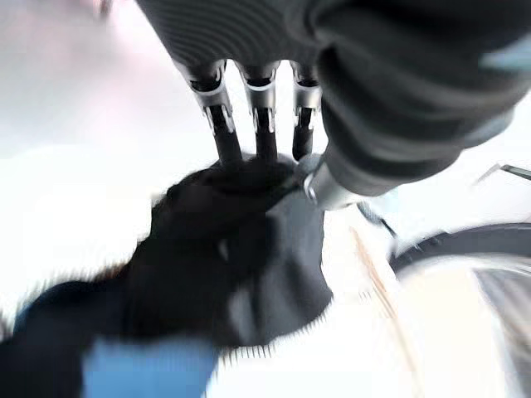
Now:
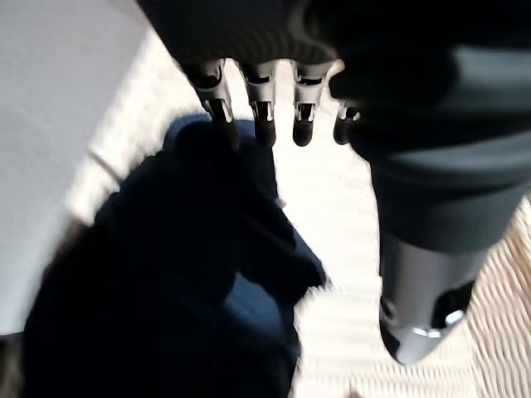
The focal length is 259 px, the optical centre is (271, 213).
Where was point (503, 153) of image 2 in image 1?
moved
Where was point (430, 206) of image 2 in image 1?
on the gripper
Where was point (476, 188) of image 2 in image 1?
on the gripper
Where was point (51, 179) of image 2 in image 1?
out of view
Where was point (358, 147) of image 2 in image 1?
on the gripper
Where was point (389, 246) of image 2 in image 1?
on the gripper
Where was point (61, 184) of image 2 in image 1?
out of view
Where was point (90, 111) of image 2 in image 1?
out of view
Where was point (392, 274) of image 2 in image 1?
on the gripper
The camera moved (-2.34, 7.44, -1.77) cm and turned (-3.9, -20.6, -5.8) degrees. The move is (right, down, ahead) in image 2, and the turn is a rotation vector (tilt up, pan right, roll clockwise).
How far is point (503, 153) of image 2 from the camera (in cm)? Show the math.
Same point in image 1: it moved, so can't triangulate
Estimated depth ≈ 4.8 cm
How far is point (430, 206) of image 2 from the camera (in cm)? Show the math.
Same point in image 1: it moves with the camera, so can't triangulate
Estimated depth ≈ 5.9 cm
